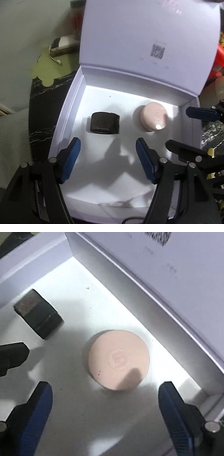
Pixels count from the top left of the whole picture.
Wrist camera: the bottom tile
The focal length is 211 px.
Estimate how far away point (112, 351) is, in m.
0.172
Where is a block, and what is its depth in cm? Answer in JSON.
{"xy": [38, 316], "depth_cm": 18.2}
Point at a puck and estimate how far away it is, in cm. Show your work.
Location: (117, 360)
Endpoints: (86, 360), (149, 360)
Span in pixels = 149 - 86 = 63 px
Physical span ≈ 5.1 cm
Depth = focal length * physical span / span in pixels = 211 * 5.1 / 63 = 17.1 cm
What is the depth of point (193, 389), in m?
0.171
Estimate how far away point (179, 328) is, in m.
0.142
